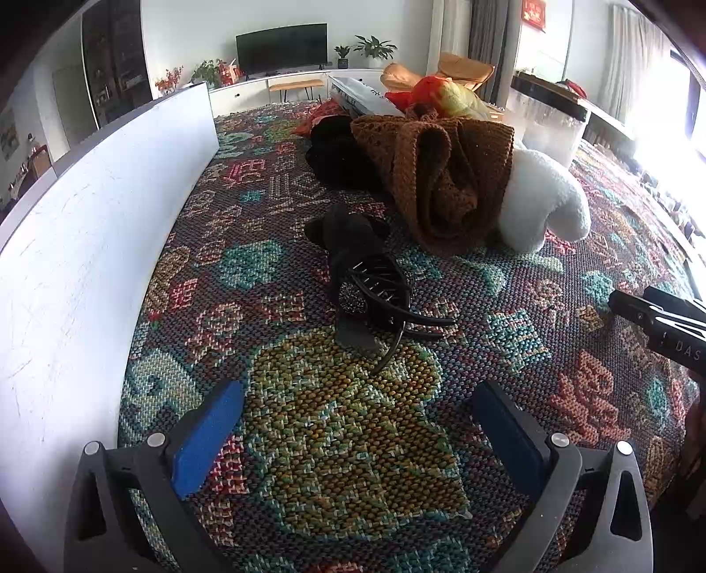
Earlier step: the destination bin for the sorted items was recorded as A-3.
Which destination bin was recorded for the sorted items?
Bin A-3.
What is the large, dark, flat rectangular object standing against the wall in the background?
It is a television.
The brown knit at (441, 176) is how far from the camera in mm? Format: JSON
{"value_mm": 132}
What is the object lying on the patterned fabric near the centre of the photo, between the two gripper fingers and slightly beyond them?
It is a black hair claw clip.
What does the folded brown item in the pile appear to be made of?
Knitted yarn.
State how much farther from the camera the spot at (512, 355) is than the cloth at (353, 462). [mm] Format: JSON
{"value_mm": 28}
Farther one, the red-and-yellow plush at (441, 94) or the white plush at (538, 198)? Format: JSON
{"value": "red-and-yellow plush"}
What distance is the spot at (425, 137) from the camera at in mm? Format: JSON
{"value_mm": 121}
